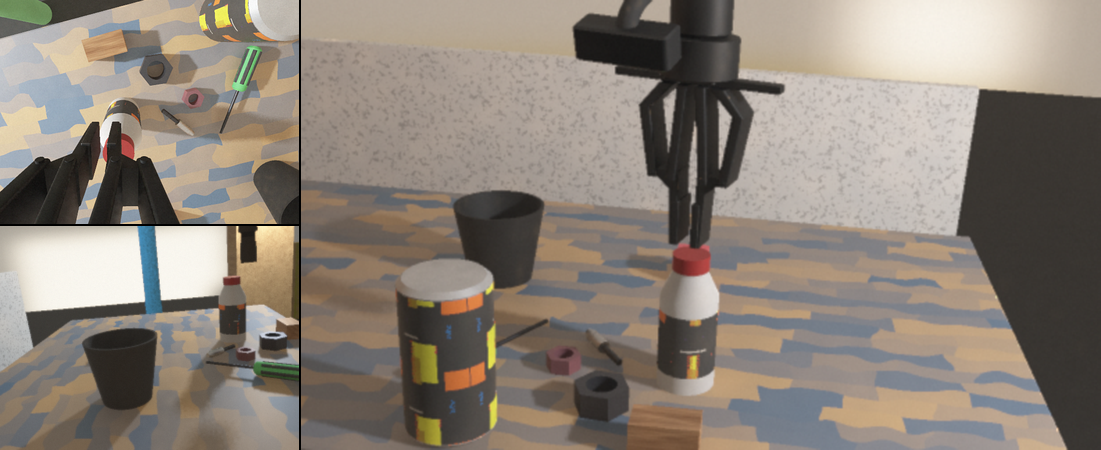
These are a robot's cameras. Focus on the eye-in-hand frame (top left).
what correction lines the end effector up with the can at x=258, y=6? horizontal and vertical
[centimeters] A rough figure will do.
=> Translate 11 cm to the right and 10 cm up.
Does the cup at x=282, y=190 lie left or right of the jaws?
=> Right.
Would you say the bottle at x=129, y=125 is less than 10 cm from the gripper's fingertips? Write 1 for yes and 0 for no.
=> 1
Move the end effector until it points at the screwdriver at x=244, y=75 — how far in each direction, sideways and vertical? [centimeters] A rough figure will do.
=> Move 17 cm to the right and 3 cm up.
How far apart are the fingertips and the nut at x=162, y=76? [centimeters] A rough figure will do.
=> About 14 cm from the nut at x=162, y=76.
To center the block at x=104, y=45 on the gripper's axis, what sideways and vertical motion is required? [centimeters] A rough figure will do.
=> It needs 1 cm to the left and 7 cm up.
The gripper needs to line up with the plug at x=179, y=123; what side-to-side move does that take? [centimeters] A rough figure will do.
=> Looks like 9 cm to the right.
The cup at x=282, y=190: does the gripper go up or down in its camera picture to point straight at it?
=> Down.
